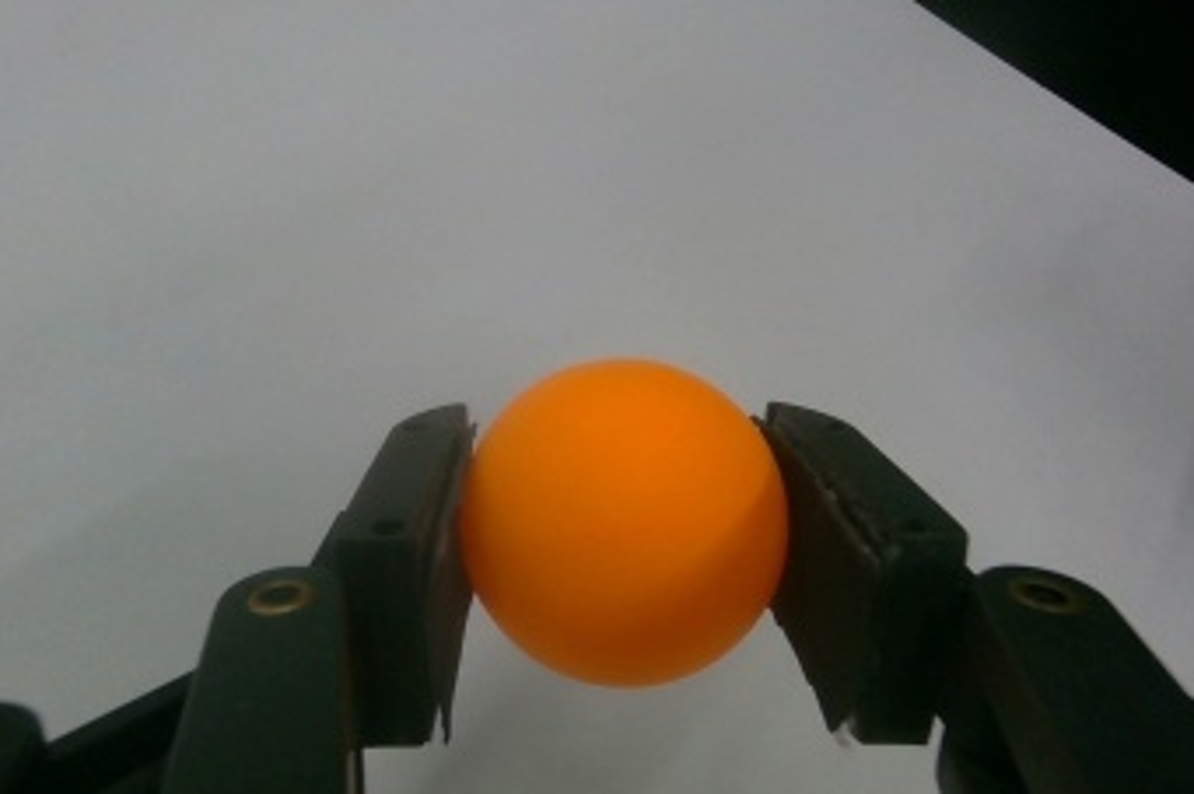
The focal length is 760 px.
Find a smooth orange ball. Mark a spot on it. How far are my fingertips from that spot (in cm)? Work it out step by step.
Where the fingertips would meet: pixel (608, 470), depth ≈ 11.4 cm
Smooth orange ball: pixel (621, 508), depth ≈ 6.8 cm
Ahead = object depth − fingertip depth = 6.8 − 11.4 = -4.6 cm
Right of the fingertips ≈ -0.3 cm
Down from the fingertips ≈ 0.1 cm
Total distance = √(ahead² + right² + down²) = √((-4.6)² + (-0.3)² + 0.1²) = 4.6 cm
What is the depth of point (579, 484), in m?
0.069
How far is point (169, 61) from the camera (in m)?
0.224
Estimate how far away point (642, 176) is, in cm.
25.3
